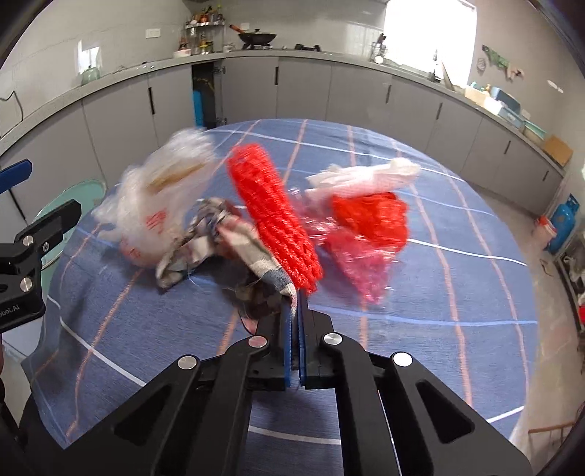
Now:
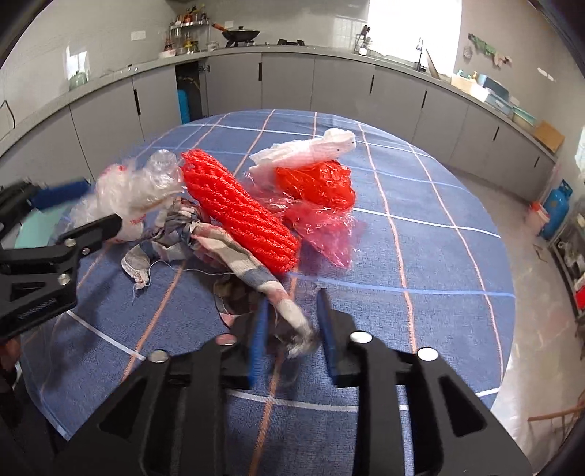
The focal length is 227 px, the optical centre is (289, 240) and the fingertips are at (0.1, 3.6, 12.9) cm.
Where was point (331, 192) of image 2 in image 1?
[387, 231]
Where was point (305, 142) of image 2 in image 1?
[368, 169]
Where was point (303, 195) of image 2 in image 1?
[357, 229]
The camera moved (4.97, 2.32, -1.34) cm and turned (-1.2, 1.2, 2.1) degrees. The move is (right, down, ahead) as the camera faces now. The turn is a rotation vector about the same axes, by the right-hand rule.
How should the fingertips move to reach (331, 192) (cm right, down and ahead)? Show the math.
Match in image 1: (387, 231)
Lens distortion: too large to triangulate
Depth ≈ 18.3 cm
Right of the camera ≈ 3.5 cm
Down from the camera ≈ -4.0 cm
From the fingertips = (right, down, depth) − fingertips = (3.5, -4.0, 18.3) − (0.1, 3.6, 12.9) = (3.4, -7.6, 5.4) cm
Would closing now pinch that exact spot? no
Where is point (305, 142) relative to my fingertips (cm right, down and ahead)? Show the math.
Match in image 1: (368, 169)
Lens distortion: too large to triangulate
Depth ≈ 19.5 cm
Right of the camera ≈ 1.5 cm
Down from the camera ≈ -9.0 cm
From the fingertips = (right, down, depth) − fingertips = (1.5, -9.0, 19.5) − (0.1, 3.6, 12.9) = (1.4, -12.6, 6.6) cm
Would closing now pinch that exact spot? no
